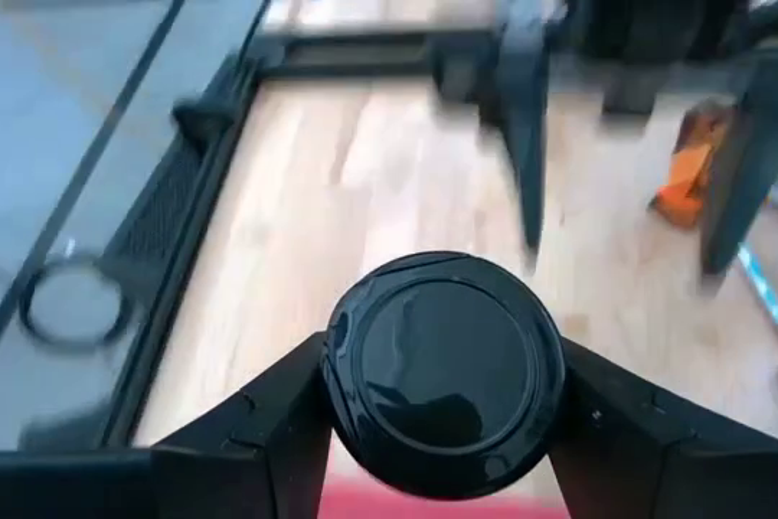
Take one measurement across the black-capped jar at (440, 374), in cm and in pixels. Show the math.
Physical size ≈ 4.1 cm
Edges: (325, 348), (561, 401)
Size in pixels = √((561 − 325)² + (401 − 348)²) = 242 px
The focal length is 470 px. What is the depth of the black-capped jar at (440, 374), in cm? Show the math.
Depth = focal length × physical size / size in pixels = 470 × 4.1 / 242 = 8.0 cm
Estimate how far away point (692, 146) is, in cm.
34.2
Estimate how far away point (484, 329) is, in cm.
7.9
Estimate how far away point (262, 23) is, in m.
0.580
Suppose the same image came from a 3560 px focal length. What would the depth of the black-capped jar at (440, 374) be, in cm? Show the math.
Depth = focal length × physical size / size in pixels = 3560 × 4.1 / 242 = 60.3 cm
